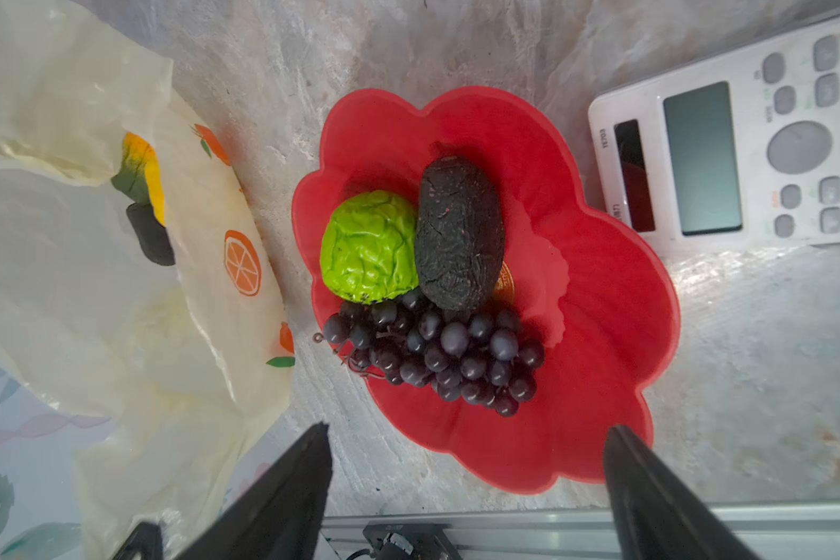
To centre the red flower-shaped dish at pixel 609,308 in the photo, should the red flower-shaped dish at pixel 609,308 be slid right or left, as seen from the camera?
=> Left.
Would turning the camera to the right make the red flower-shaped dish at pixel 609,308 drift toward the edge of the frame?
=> No.
